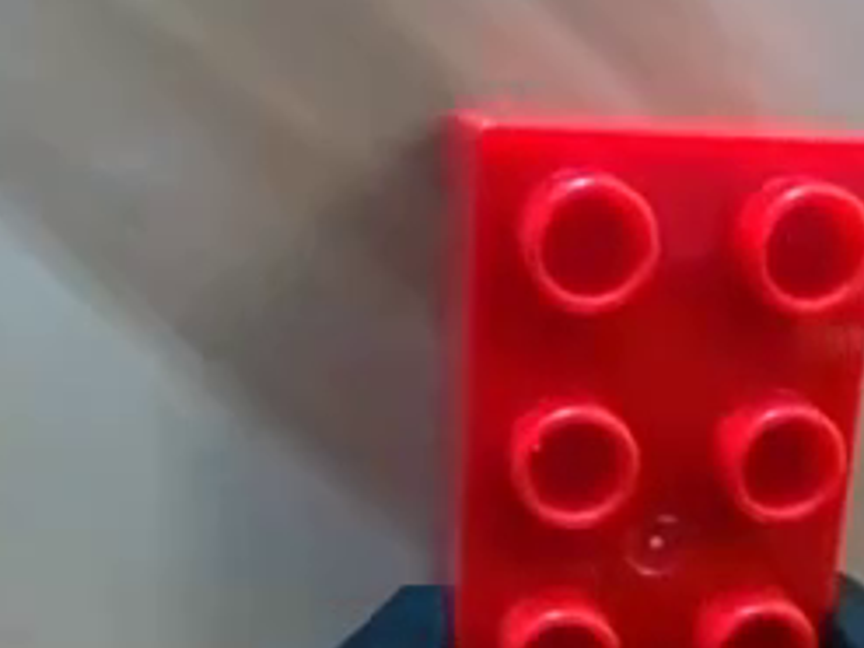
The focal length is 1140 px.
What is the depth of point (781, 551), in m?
0.09
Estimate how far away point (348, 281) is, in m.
0.10
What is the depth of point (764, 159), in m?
0.08
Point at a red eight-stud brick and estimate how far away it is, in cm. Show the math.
Position in the image: (666, 485)
Edges: (459, 499), (848, 499)
Size in pixels = 848 - 459 = 389 px
Physical size ≈ 2.9 cm
Depth = focal length · physical size / size in pixels = 1140 · 2.9 / 389 = 8.5 cm
